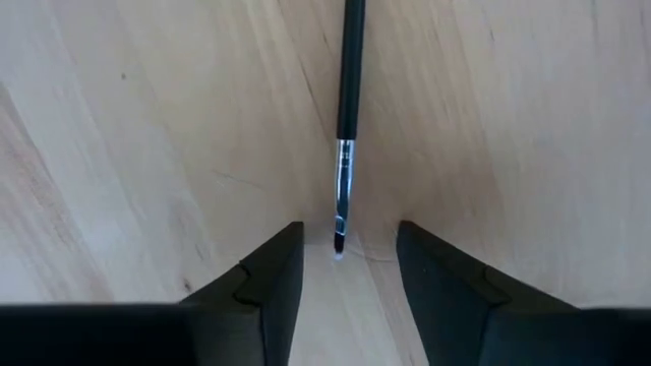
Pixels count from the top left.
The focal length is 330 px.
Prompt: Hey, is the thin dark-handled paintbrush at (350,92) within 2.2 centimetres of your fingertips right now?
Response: no

